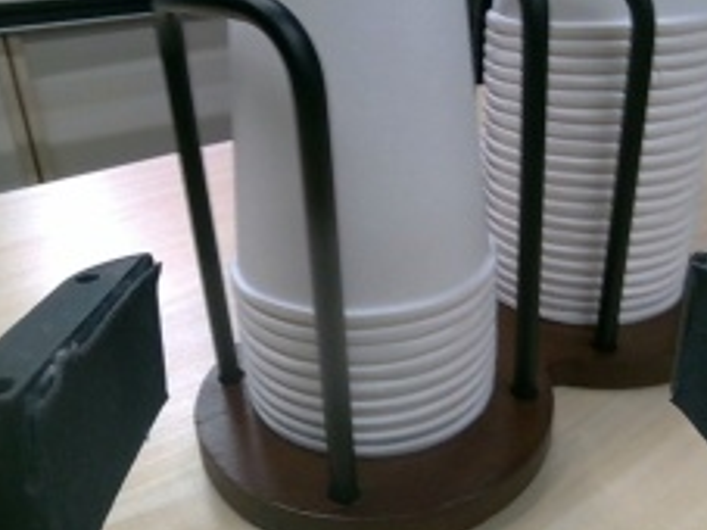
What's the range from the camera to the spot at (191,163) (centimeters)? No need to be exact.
18 centimeters, roughly.

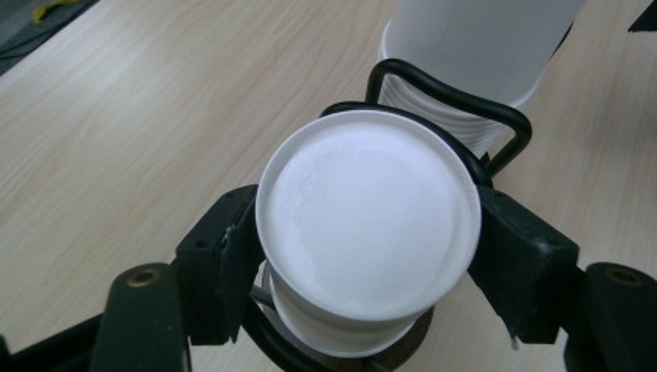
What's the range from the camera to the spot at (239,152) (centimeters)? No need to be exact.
26 centimeters, roughly.

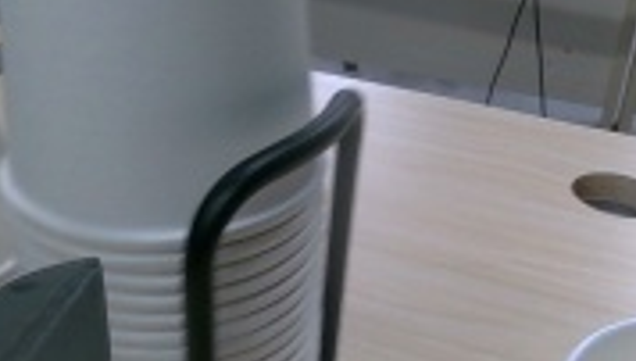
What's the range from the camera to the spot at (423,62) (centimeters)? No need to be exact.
173 centimeters, roughly.

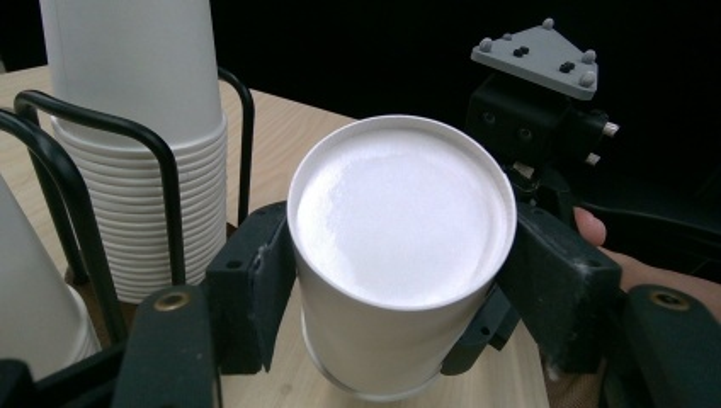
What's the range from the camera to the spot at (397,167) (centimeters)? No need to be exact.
9 centimeters, roughly.

